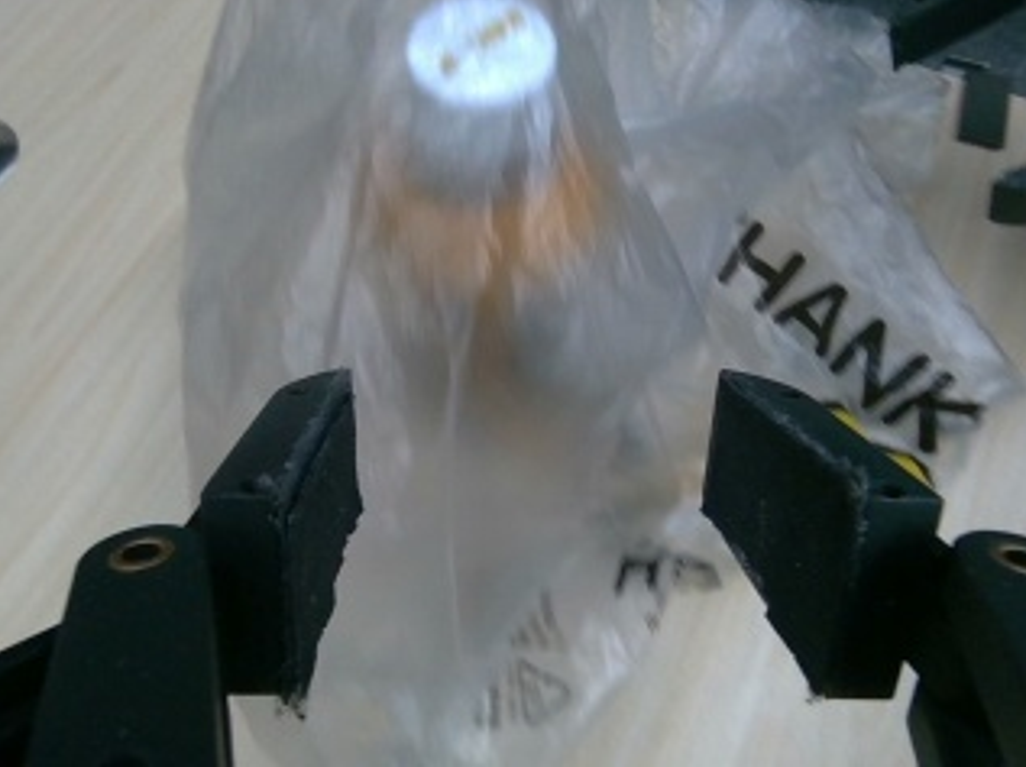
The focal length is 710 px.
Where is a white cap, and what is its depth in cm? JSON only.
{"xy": [480, 46], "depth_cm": 13.1}
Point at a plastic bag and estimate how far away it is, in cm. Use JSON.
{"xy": [464, 215], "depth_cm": 15.1}
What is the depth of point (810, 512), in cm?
7.9
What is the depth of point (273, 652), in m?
0.073
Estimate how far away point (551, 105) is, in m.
0.136
